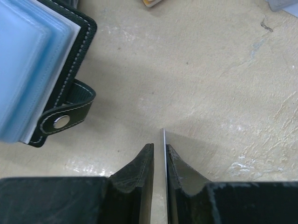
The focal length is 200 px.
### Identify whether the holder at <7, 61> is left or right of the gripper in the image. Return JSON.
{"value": "left"}

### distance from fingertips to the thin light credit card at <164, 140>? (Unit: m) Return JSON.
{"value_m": 0.032}

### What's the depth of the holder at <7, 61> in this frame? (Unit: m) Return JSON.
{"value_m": 0.106}

